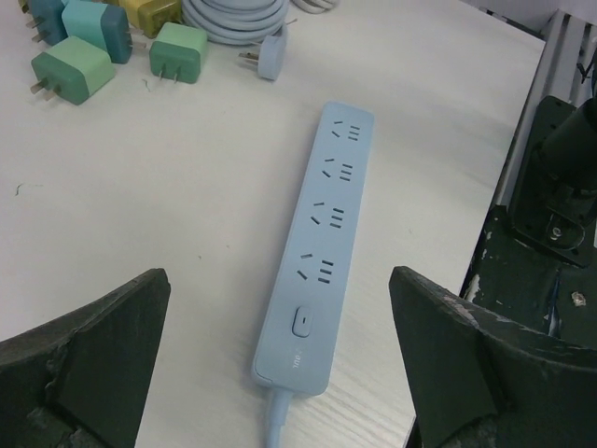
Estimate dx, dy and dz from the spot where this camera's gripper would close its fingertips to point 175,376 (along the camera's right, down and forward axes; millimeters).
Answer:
(-65, 71, 86)

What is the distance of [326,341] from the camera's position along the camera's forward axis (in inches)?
9.27

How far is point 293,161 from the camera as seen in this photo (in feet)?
1.093

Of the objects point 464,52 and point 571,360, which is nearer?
point 571,360

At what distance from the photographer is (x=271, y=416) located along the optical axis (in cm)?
22.4

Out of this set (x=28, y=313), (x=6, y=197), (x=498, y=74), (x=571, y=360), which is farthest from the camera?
(x=498, y=74)

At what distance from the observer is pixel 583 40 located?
20.79 inches

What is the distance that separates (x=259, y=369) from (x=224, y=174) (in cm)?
15.5

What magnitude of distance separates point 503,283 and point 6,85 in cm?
42.4

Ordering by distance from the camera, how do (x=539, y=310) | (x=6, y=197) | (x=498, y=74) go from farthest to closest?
(x=498, y=74) → (x=539, y=310) → (x=6, y=197)

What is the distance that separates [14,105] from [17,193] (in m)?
0.085

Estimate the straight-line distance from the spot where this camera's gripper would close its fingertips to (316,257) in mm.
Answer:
114

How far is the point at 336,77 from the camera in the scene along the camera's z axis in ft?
1.303

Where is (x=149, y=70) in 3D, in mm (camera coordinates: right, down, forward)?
(-133, -137, 354)

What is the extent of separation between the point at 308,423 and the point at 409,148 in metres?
0.246

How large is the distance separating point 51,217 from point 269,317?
0.166 metres

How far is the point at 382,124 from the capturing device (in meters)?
0.376

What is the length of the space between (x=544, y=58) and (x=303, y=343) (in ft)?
1.542

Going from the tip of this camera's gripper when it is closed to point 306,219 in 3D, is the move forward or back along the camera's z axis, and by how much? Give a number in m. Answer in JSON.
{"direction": "forward", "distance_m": 0.125}

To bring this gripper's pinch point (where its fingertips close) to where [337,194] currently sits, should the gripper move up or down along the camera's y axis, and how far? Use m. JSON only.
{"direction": "up", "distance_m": 0.040}

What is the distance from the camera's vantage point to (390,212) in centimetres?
32.7

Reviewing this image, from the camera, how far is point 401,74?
419 mm

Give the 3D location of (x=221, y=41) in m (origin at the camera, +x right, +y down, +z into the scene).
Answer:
(-0.073, -0.173, 0.380)

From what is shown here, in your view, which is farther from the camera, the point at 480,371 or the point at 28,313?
the point at 28,313

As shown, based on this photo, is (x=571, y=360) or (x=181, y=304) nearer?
(x=571, y=360)

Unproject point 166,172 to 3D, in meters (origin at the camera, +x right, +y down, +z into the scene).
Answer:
(-0.101, -0.040, 0.304)

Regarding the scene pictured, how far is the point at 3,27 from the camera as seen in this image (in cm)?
34.7
